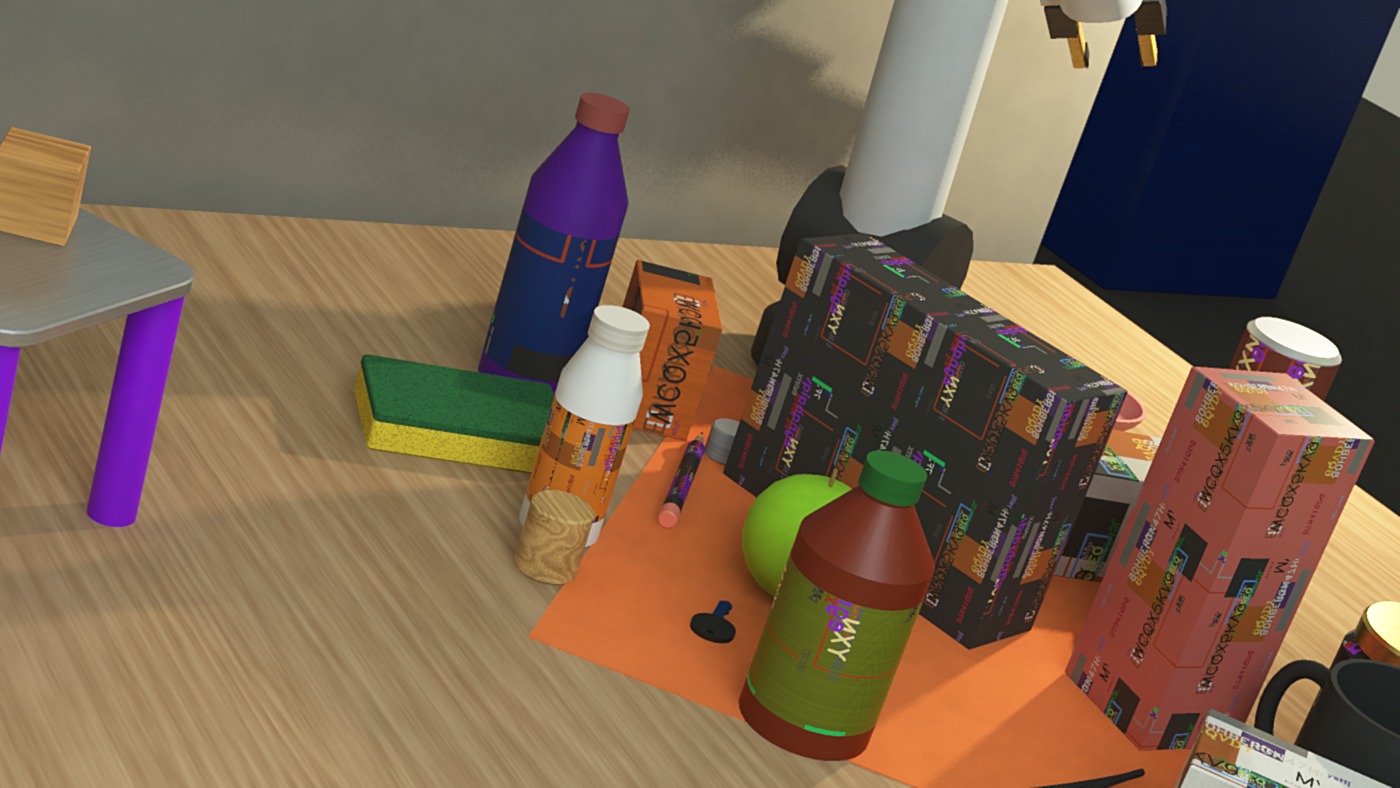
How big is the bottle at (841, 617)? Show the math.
Real span ≈ 15.5 cm
Edges: (793, 753), (900, 455)
Span in the image = √((900 - 793)² + (753 - 455)²) = 317 px
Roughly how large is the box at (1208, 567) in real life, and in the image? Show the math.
Real span ≈ 21.0 cm
Edges: (1130, 740), (1293, 380)
Span in the image = √((1293 - 1130)² + (740 - 380)²) = 395 px
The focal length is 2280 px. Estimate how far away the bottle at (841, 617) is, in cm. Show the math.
Distance from the camera = focal length × real span / span in the image = 2280 × 15.5 / 317 = 111.5 cm
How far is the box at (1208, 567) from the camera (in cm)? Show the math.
Distance from the camera = focal length × real span / span in the image = 2280 × 21.0 / 395 = 121.2 cm
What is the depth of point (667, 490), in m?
1.325
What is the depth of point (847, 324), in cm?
128.9
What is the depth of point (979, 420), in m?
1.234
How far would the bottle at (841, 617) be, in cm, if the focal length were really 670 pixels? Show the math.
Distance from the camera = focal length × real span / span in the image = 670 × 15.5 / 317 = 32.8 cm
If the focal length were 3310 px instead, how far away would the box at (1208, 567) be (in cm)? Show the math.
Distance from the camera = focal length × real span / span in the image = 3310 × 21.0 / 395 = 176.0 cm
